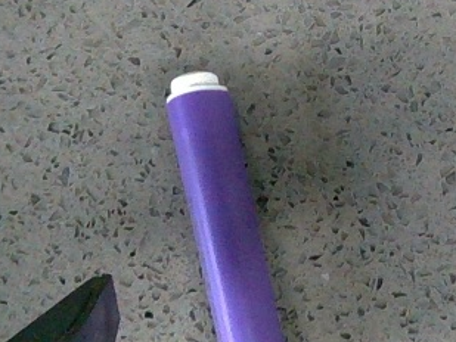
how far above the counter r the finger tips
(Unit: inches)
1.8 inches.
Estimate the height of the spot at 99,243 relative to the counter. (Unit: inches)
0.0 inches.
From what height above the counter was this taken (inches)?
5.9 inches.
